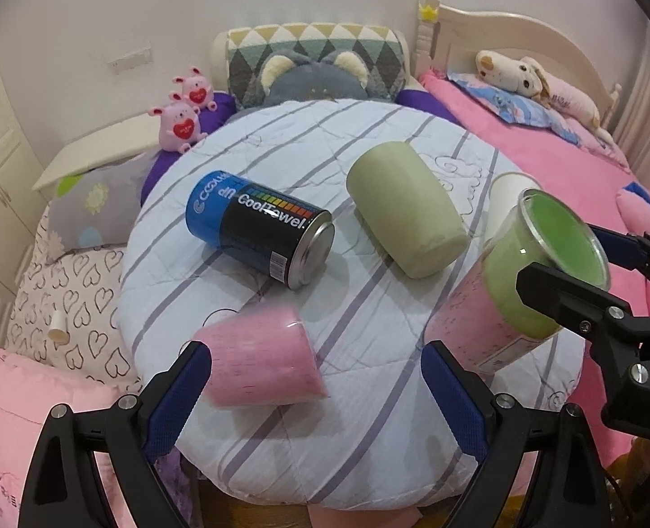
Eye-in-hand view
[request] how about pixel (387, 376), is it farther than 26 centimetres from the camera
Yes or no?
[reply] No
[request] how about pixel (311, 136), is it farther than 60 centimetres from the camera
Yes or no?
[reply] No
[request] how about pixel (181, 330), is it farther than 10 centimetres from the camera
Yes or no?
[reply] Yes
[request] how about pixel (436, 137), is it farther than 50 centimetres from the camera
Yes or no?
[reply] No
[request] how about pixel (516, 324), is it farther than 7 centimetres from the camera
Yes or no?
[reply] Yes
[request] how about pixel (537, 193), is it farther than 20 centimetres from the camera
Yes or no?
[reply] No
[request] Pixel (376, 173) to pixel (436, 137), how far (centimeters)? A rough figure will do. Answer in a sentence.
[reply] The real-world distance between pixel (376, 173) and pixel (436, 137) is approximately 23 centimetres.
